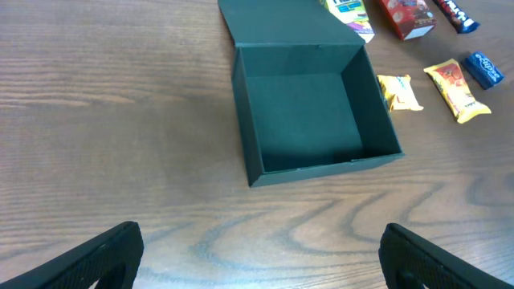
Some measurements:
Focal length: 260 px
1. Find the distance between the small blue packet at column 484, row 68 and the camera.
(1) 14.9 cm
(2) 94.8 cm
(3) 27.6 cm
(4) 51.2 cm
4
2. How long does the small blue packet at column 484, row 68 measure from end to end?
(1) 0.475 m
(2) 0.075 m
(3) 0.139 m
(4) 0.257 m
2
